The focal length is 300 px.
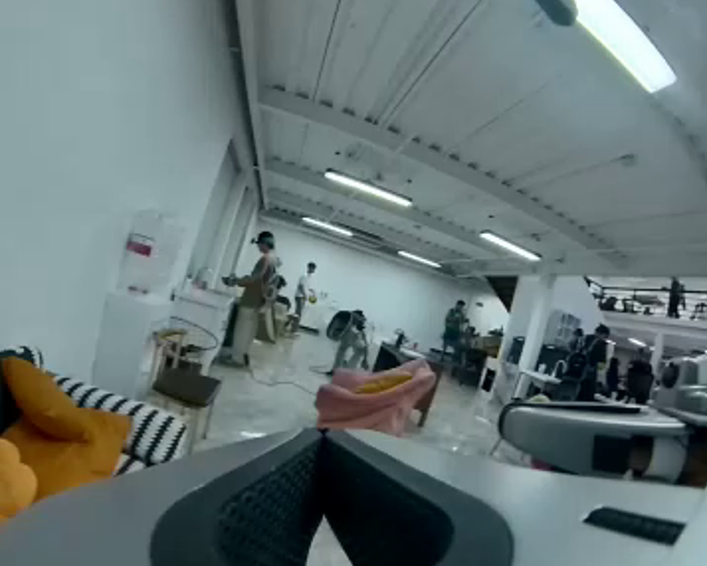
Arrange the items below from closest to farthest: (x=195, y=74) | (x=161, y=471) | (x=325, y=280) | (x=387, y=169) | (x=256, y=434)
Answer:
(x=161, y=471), (x=195, y=74), (x=256, y=434), (x=387, y=169), (x=325, y=280)

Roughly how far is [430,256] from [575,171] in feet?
8.40

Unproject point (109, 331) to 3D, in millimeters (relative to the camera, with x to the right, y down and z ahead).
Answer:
(-1293, 265, 1293)

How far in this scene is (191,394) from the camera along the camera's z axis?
142.5 cm

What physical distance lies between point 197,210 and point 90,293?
1485 mm

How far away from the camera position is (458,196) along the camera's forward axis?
3.92 metres

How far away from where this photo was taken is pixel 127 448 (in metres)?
0.81

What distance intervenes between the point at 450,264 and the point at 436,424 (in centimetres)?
260.5

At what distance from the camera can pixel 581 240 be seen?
352.2 centimetres

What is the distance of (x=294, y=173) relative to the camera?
4171 mm

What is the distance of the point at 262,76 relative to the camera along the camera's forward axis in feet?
7.76

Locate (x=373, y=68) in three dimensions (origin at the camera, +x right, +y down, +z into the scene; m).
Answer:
(0.183, -1.671, 2.042)

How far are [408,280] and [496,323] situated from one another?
1757 mm

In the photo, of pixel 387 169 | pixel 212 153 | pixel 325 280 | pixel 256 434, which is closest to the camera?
pixel 256 434

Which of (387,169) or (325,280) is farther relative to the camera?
(325,280)

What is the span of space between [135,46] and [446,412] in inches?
180.33

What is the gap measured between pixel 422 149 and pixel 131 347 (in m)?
3.00

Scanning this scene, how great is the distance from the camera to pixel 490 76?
1799 mm

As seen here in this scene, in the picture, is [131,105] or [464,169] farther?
[464,169]

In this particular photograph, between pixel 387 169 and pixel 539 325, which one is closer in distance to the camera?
pixel 387 169

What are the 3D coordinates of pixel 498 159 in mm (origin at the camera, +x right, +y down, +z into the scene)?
(1483, -1247, 2799)

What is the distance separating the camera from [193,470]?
71mm

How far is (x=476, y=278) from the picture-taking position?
4.97 metres
